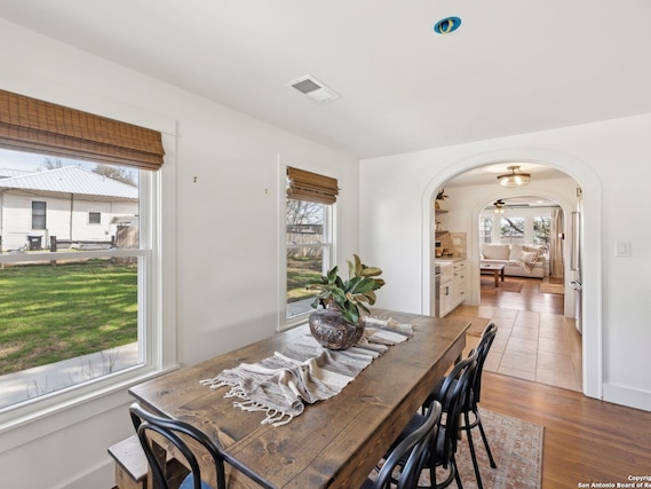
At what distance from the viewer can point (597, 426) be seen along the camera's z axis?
2472 mm

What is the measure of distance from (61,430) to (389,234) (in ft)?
10.9

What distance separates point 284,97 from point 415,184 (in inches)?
79.2

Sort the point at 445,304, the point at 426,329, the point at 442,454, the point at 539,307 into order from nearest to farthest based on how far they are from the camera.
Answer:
1. the point at 442,454
2. the point at 426,329
3. the point at 445,304
4. the point at 539,307

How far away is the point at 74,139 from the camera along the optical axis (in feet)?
5.16

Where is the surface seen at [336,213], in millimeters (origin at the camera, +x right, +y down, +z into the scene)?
(123, -357, 3743)

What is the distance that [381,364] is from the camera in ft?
5.20

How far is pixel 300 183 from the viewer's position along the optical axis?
123 inches

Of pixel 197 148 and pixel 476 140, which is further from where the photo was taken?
pixel 476 140

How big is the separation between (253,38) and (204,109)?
2.77 feet

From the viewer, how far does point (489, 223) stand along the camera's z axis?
1184cm

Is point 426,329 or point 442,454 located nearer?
point 442,454

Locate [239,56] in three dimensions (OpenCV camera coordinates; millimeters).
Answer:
(-475, -1032, 1758)

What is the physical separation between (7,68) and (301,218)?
2333 mm

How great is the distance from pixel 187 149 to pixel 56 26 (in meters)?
0.85

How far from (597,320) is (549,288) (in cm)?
660

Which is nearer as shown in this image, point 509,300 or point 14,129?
point 14,129

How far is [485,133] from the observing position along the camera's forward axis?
3.13 m

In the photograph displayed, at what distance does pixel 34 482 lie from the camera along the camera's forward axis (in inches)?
58.5

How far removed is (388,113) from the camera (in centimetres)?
261

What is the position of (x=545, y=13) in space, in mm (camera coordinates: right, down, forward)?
(954, -1009, 1462)

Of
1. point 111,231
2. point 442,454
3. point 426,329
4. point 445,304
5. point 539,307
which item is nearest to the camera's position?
point 442,454

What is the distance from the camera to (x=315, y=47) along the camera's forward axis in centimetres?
168
